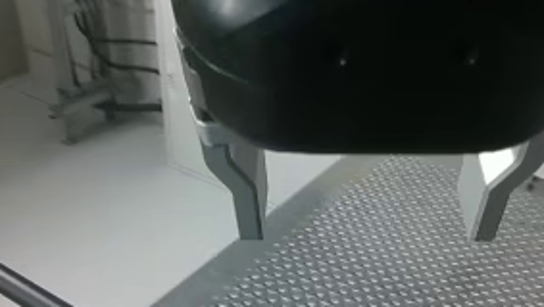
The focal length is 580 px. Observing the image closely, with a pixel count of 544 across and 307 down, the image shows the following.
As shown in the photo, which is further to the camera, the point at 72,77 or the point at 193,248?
the point at 72,77

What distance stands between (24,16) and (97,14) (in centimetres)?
55.2

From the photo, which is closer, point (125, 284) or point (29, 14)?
point (125, 284)

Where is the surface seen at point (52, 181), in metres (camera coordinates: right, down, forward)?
(-0.746, 0.099, 2.078)

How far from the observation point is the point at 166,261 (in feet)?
5.613

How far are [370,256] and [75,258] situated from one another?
1219mm

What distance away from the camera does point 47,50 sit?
106.18 inches

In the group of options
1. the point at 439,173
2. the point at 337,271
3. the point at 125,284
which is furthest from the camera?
the point at 125,284

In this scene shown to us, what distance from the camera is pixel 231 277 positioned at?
2.260ft

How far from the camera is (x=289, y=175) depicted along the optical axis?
1.871 m

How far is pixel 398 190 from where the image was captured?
34.21 inches

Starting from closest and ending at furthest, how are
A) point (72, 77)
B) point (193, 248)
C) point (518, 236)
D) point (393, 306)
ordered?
point (393, 306), point (518, 236), point (193, 248), point (72, 77)

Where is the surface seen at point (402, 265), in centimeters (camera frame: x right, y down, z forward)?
(16.4, 14.1, 71.6)

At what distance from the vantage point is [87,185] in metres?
2.067

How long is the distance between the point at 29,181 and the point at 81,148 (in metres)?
0.259

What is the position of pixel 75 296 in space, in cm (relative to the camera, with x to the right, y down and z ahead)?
(-52.0, 38.3, 158.6)

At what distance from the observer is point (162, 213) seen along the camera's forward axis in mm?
1924

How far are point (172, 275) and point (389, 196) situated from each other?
0.969 metres

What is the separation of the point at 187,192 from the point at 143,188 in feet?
0.497

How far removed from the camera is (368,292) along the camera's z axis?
26.38 inches

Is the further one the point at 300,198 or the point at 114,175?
the point at 114,175

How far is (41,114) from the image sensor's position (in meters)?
2.529

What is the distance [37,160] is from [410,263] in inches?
70.73
